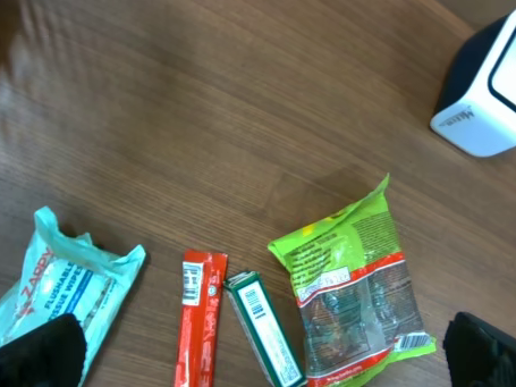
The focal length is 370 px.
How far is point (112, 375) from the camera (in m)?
0.269
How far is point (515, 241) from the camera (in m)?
0.429
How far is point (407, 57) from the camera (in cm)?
40.6
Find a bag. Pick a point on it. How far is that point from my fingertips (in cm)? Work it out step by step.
Where the fingertips would meet: pixel (263, 334), depth ≈ 9.5 cm
Bag: pixel (340, 255), depth ≈ 30.4 cm
Forward = object depth - fingertip depth = 30.4 - 9.5 = 20.9 cm
Right of the fingertips ≈ 6.2 cm
Down from the fingertips ≈ 0.9 cm
Distance = √(forward² + right² + down²) = √(20.9² + 6.2² + 0.9²) = 21.8 cm
